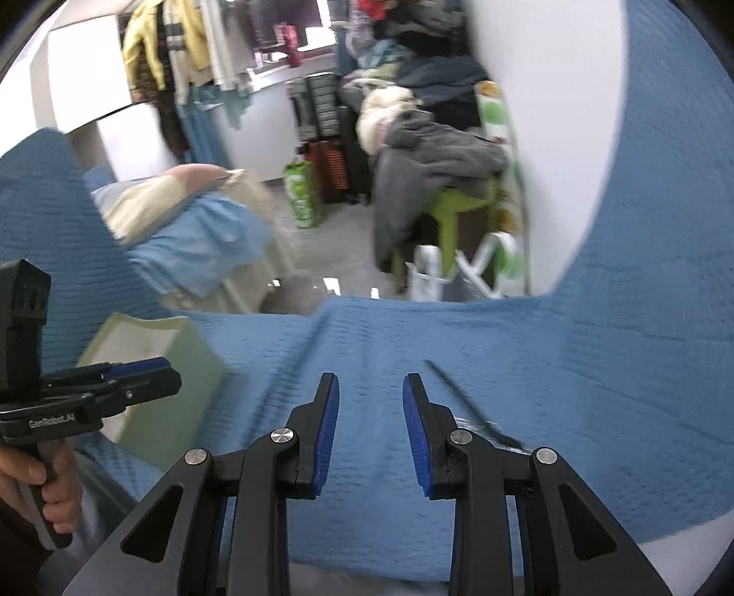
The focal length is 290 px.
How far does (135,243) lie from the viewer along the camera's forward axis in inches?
17.87

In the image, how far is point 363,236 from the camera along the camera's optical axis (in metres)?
1.406

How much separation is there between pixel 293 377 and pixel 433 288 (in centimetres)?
30.0

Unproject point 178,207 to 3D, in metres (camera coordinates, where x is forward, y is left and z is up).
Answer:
(0.552, 0.447, 0.219)

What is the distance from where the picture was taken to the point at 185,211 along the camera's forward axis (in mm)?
587

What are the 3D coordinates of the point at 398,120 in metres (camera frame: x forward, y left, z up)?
(0.725, -0.093, 0.521)

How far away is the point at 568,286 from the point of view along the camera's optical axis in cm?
30.7

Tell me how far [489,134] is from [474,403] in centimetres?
84.4

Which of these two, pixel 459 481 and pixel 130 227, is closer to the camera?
pixel 459 481

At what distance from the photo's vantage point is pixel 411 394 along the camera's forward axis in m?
0.103

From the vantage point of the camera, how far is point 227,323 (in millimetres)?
442

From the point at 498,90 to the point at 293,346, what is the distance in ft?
3.336

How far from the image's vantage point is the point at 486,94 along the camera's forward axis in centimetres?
73.4

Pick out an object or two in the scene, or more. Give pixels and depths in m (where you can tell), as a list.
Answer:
- blue cloth (603, 370): 0.222 m
- white rack (472, 266)
- stick (469, 405): 0.288 m

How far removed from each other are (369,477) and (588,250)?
0.356 meters

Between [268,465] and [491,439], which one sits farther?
[491,439]

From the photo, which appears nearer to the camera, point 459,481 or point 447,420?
point 459,481

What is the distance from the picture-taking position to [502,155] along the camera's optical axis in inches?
24.23
